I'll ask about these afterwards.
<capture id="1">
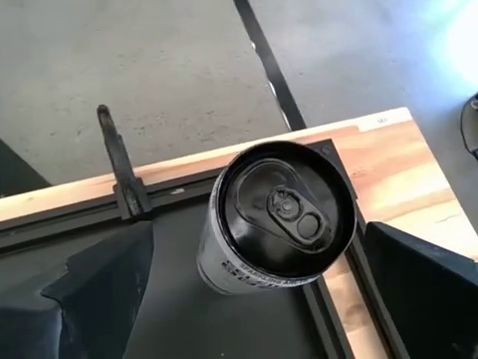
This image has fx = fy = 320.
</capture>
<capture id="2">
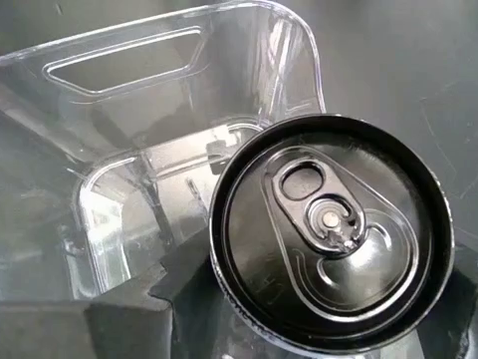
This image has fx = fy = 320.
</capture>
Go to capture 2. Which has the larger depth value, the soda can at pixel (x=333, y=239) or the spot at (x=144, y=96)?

the spot at (x=144, y=96)

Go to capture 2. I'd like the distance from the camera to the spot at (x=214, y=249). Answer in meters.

0.08 m

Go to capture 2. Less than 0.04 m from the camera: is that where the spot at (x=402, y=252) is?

no

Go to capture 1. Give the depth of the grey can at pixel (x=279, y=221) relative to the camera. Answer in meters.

0.12 m

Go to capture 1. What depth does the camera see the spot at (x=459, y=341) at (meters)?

0.07 m

